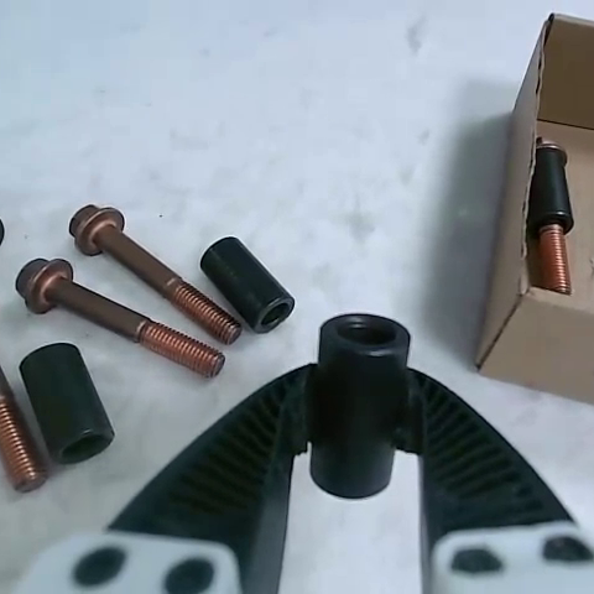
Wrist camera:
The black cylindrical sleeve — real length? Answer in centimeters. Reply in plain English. About 4.1 cm.
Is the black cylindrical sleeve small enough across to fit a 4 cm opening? yes
